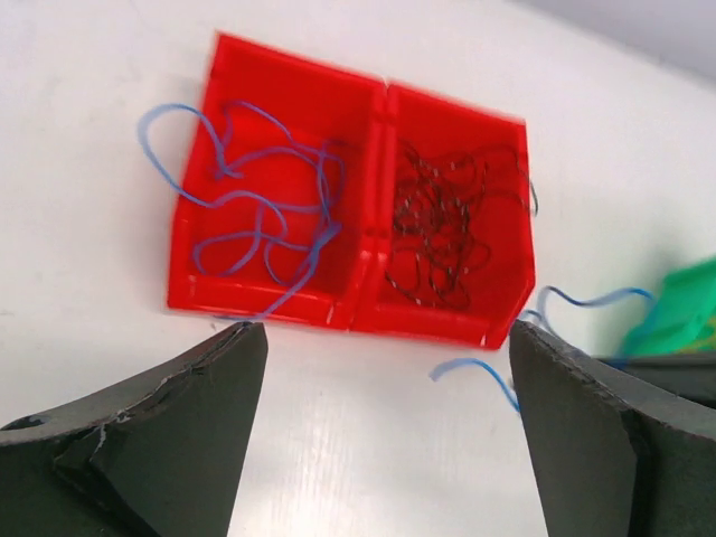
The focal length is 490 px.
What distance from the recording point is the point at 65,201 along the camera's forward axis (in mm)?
346

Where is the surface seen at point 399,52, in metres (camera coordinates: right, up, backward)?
(0.042, 0.215, -0.481)

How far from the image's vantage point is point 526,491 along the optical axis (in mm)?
368

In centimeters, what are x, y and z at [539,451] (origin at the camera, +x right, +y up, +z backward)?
(4.5, -4.5, -11.6)

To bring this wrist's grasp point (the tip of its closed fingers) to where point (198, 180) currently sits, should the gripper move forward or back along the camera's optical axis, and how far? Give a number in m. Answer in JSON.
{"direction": "forward", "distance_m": 0.149}

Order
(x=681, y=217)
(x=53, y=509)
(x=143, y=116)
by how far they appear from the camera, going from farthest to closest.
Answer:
(x=681, y=217)
(x=143, y=116)
(x=53, y=509)

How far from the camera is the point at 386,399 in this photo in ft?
1.188

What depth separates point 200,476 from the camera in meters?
0.103

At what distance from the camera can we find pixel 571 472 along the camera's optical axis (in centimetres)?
9.6

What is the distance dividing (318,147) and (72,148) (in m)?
0.178

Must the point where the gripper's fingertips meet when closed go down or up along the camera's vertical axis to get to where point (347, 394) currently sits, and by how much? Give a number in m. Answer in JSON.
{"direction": "down", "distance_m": 0.072}

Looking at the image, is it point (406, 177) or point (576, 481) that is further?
point (406, 177)

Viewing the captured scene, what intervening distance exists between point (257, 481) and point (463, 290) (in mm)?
212

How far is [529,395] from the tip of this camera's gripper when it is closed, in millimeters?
46

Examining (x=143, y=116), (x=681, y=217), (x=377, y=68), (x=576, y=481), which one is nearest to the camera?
(x=576, y=481)

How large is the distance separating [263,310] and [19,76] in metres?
0.252

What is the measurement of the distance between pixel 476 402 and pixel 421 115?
0.229m

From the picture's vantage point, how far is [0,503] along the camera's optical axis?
55mm

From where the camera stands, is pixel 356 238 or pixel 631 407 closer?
pixel 631 407

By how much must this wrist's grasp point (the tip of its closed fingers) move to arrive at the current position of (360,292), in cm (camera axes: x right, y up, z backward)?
(-0.7, 0.4, -17.1)

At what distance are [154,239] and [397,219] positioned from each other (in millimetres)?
185

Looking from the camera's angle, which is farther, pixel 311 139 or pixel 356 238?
pixel 311 139

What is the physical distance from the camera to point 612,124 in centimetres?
54.1

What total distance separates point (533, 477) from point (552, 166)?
0.303 m

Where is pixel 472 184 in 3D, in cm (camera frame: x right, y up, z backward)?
(9.7, 7.1, -40.4)

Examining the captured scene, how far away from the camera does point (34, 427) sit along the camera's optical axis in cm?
7.1

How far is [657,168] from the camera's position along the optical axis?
1.769ft
